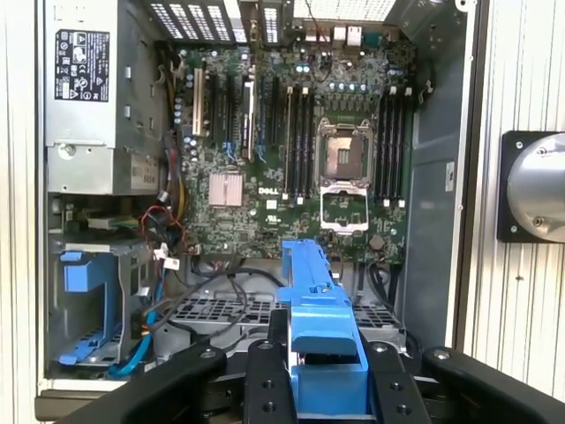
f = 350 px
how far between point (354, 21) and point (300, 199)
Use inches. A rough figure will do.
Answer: 9 in
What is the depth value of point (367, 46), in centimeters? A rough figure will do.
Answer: 46 cm
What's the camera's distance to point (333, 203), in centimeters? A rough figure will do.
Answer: 48 cm
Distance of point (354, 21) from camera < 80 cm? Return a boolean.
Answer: True
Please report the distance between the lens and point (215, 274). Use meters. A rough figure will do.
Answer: 0.49 m
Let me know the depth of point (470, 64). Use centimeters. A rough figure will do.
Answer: 33 cm
